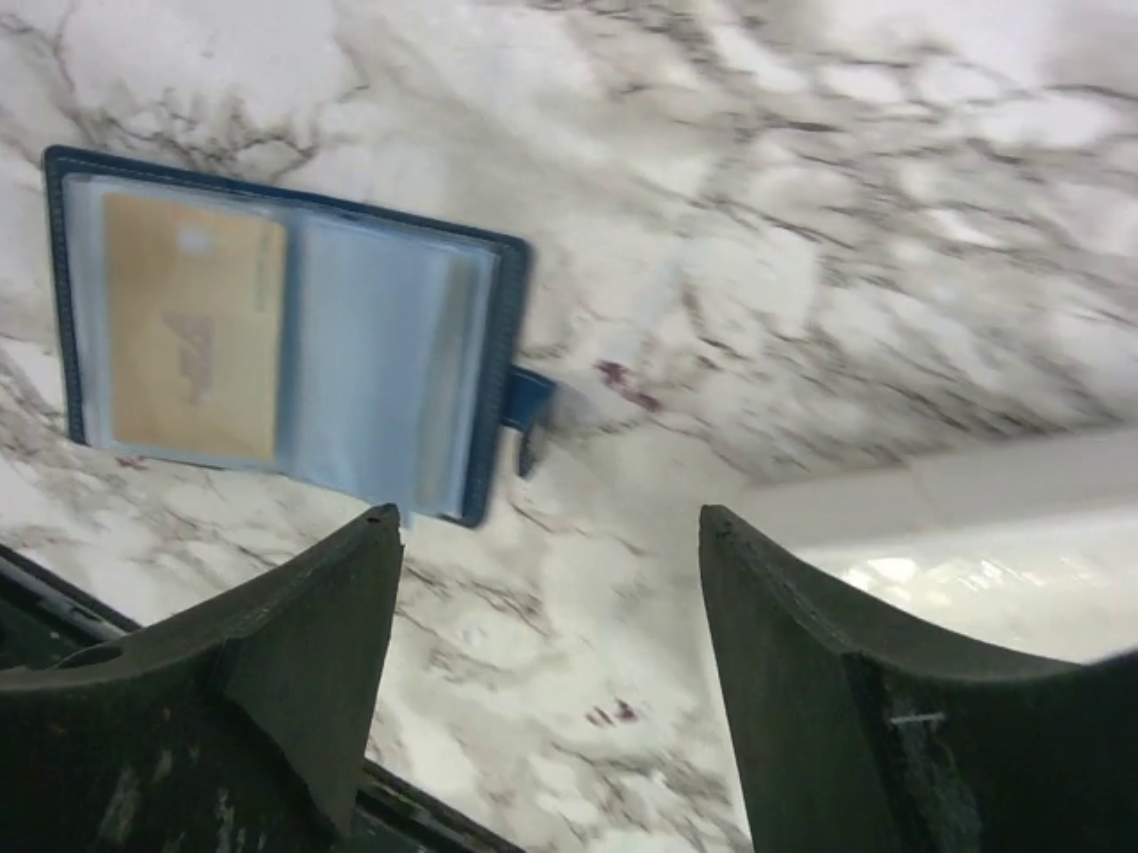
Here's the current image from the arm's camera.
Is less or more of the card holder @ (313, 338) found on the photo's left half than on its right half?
more
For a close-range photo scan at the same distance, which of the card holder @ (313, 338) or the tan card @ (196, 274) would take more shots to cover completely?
the card holder
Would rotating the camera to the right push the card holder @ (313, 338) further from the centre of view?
yes
